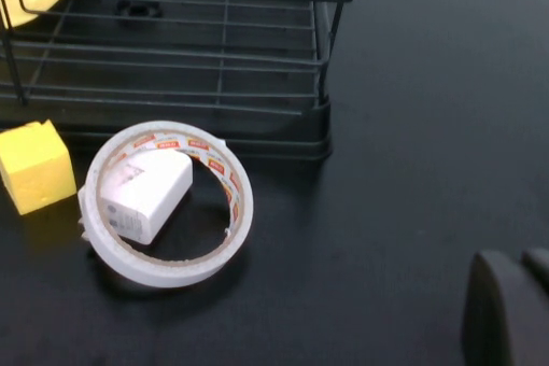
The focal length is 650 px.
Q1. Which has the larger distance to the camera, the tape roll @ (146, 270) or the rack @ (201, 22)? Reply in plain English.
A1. Measured from the camera, the farther of the tape roll @ (146, 270) and the rack @ (201, 22) is the rack.

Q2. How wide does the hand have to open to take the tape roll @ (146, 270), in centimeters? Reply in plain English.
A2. A grasp on the tape roll @ (146, 270) requires a jaw opening of about 9.5 centimeters.

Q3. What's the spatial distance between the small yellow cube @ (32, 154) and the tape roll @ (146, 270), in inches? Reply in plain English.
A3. Between the small yellow cube @ (32, 154) and the tape roll @ (146, 270), the distance is 4.1 inches.

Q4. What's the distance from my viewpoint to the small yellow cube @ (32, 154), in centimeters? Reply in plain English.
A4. The small yellow cube @ (32, 154) sits 38.4 centimeters from the camera.

